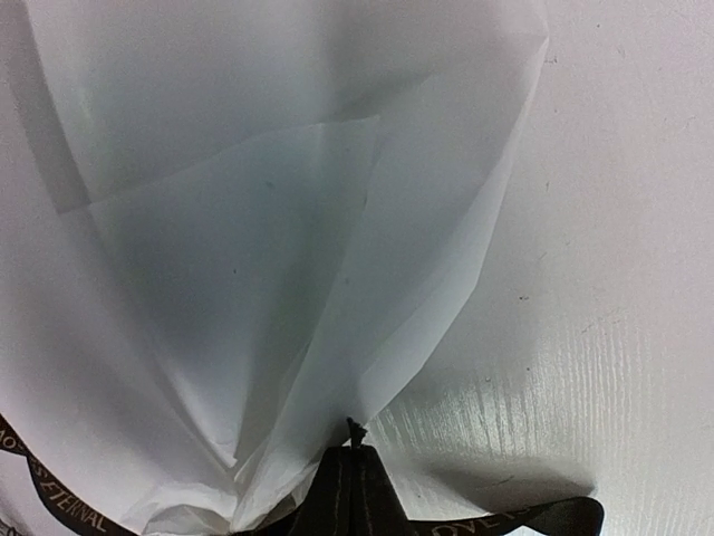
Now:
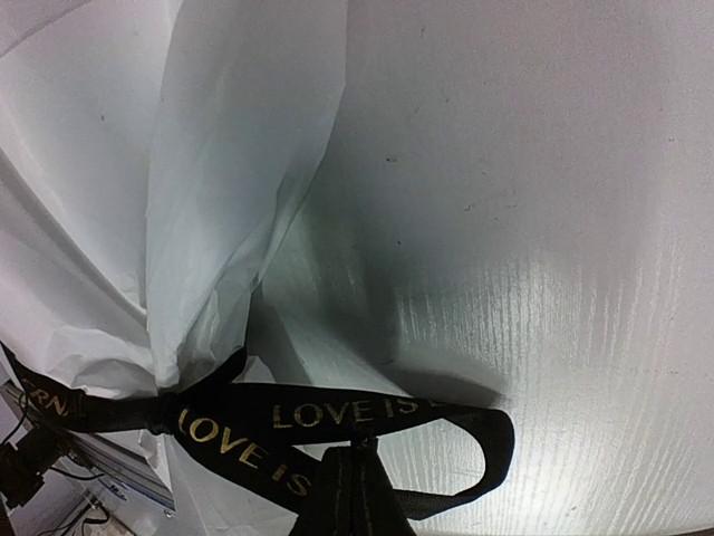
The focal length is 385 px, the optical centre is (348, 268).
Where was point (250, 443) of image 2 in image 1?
out of view
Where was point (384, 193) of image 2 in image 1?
[516, 328]
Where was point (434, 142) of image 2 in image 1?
[559, 278]
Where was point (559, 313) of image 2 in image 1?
[652, 400]
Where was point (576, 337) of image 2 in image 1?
[665, 417]
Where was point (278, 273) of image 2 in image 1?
[400, 414]
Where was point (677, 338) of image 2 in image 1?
out of view
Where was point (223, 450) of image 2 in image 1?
out of view
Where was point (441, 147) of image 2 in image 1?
[564, 282]
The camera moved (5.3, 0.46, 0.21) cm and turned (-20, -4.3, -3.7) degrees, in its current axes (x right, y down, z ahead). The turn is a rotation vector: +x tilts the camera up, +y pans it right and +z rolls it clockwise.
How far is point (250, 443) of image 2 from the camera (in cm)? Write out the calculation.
Same point in image 1: out of view, so can't triangulate
Depth by eye: about 10.9 cm
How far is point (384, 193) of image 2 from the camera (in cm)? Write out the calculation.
Same point in image 1: (516, 328)
Lens distortion: too large to triangulate
Depth by eye: about 11.0 cm
